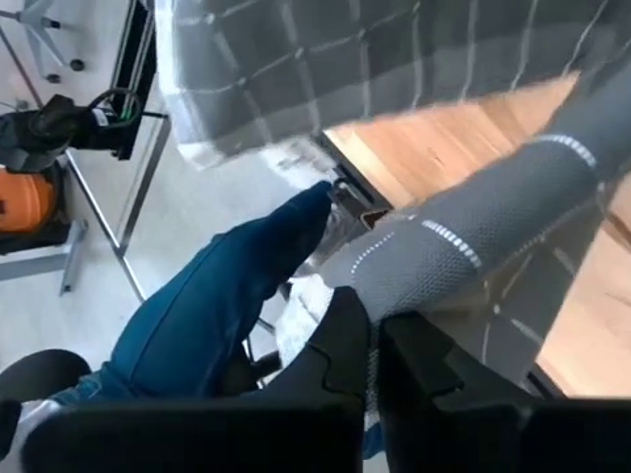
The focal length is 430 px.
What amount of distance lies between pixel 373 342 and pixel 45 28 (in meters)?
3.307

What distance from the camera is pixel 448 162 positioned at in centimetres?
32.2

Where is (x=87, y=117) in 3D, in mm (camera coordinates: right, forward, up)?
(-322, 609, 168)

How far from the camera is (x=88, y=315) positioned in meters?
2.944

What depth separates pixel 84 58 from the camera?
2.463m

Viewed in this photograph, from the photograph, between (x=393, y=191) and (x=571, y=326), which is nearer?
(x=571, y=326)

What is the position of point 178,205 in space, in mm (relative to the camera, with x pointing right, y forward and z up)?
(-645, 2028, 145)

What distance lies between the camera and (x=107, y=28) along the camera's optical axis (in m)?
2.237

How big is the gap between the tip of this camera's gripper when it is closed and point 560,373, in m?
0.246

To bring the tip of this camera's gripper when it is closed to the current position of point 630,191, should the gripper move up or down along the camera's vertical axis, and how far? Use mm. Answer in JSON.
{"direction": "up", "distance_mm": 46}

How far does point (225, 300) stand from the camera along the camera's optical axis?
784 mm

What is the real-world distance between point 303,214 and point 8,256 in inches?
103.96

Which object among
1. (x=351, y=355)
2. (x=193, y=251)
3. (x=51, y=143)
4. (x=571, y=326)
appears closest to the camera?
(x=351, y=355)

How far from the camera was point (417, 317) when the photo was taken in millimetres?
85

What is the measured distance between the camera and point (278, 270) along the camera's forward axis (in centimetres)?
85.0

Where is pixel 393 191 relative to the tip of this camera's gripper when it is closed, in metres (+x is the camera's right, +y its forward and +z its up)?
(0.052, 0.251, 0.057)

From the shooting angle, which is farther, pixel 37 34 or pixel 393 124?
pixel 37 34

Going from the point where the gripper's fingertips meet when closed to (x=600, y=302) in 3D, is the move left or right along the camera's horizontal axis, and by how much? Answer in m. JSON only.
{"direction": "right", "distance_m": 0.167}

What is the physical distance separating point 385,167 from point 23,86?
3.577 meters

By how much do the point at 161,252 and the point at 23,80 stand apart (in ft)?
6.366

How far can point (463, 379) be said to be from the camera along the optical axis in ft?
0.200

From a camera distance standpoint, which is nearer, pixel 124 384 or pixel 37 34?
pixel 124 384

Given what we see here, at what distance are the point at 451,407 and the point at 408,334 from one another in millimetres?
23

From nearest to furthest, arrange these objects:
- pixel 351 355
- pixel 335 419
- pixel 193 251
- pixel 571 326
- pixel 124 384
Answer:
pixel 335 419 < pixel 351 355 < pixel 571 326 < pixel 124 384 < pixel 193 251

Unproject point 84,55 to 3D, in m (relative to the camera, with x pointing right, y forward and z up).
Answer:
(-1.315, 2.457, 1.031)

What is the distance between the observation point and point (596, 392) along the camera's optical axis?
271mm

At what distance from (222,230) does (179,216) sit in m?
0.346
